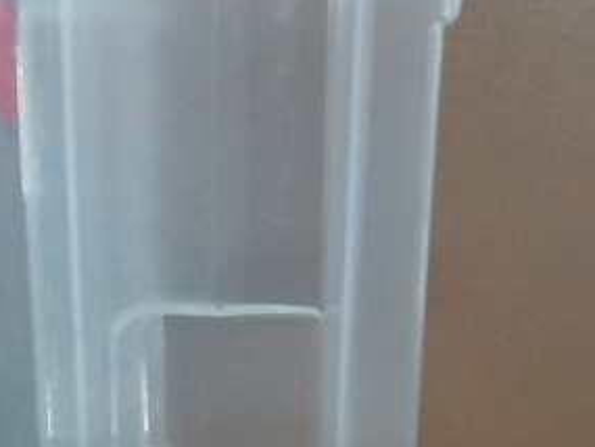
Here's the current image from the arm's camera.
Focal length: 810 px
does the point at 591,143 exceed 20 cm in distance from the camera Yes
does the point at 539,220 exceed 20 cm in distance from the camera Yes
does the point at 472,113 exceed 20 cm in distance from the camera Yes
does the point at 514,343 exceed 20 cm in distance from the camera Yes
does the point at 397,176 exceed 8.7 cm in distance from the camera Yes
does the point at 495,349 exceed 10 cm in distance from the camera Yes
